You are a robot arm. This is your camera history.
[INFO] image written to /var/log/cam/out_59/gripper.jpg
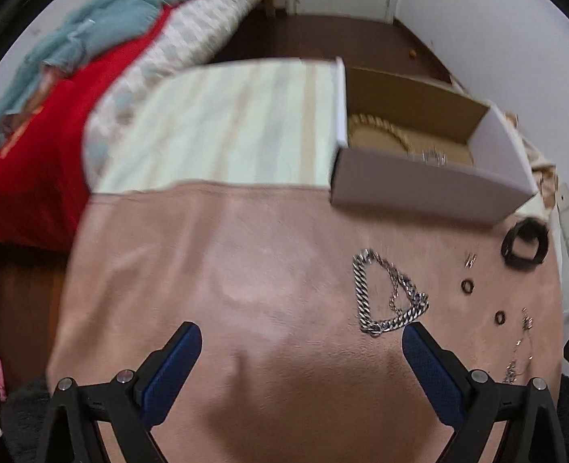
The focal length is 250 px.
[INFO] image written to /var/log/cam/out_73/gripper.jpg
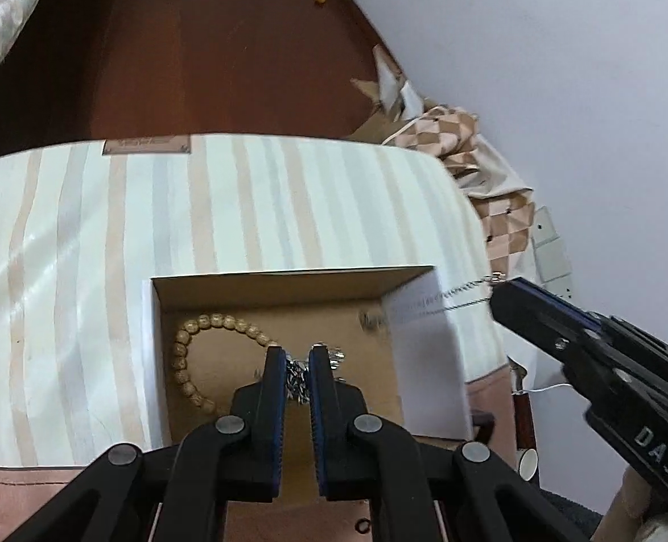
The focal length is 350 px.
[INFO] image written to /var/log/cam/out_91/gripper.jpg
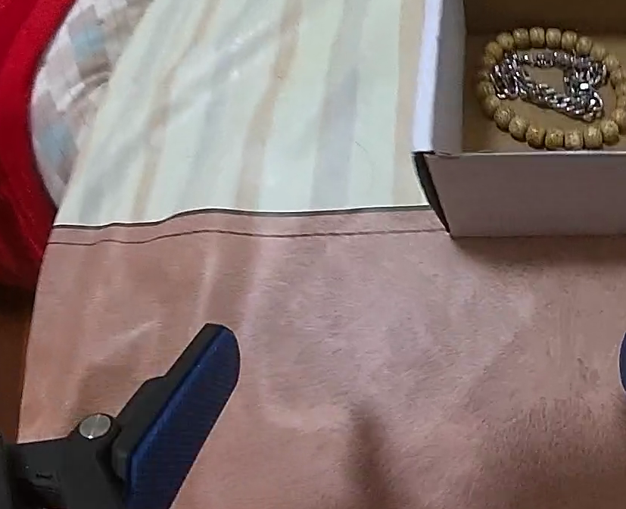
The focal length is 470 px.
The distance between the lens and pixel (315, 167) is 22.0 cm.
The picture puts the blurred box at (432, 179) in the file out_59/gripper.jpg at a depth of 13.5 cm.
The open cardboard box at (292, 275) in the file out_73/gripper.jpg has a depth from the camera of 18.2 cm.
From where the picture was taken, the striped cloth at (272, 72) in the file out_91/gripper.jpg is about 25.2 cm away.
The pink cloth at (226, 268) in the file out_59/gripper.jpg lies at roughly 17.6 cm from the camera.
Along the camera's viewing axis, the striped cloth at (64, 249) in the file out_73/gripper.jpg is 18.5 cm out.
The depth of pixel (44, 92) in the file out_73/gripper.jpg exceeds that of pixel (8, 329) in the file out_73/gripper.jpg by 44.8 cm.
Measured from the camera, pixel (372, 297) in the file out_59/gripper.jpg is 16.3 cm away.
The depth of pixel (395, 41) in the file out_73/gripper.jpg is 106.0 cm.
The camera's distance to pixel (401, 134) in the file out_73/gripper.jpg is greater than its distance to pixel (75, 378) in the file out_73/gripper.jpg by 52.3 cm.
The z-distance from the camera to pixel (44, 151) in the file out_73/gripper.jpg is 19.5 cm.
